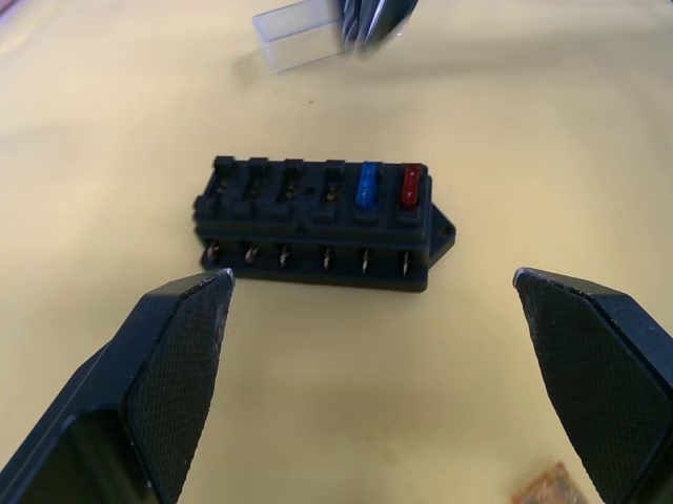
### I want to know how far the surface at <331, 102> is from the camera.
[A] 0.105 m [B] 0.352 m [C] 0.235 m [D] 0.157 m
[C] 0.235 m

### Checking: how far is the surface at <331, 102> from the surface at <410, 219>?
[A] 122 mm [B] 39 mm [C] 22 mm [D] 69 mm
[A] 122 mm

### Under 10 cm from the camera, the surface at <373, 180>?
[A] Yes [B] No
[B] No

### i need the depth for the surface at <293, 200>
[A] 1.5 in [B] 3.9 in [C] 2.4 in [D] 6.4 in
[D] 6.4 in

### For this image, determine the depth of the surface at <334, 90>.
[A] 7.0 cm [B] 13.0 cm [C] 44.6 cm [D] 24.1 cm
[D] 24.1 cm

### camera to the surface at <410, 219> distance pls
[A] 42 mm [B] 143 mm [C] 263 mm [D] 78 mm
[B] 143 mm

